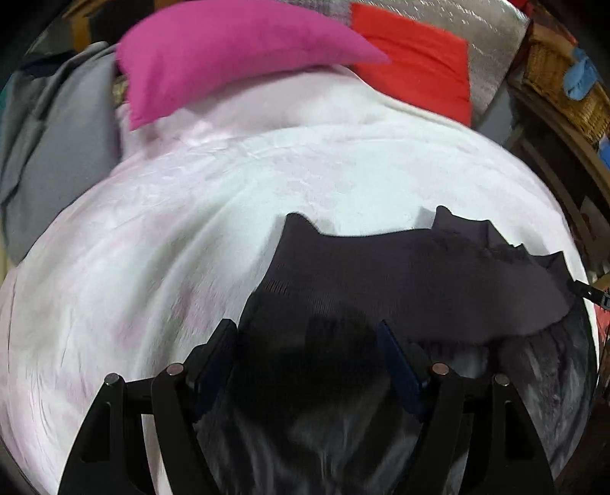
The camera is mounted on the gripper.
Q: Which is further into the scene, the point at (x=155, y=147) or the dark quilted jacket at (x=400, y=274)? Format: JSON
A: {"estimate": "point at (x=155, y=147)"}
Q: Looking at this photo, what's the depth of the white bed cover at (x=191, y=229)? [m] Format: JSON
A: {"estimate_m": 0.206}
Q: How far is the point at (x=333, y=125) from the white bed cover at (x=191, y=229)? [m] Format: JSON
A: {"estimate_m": 0.270}
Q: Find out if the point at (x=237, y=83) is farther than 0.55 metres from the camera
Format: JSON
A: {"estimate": false}
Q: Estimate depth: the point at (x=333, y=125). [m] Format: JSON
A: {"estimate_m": 0.327}
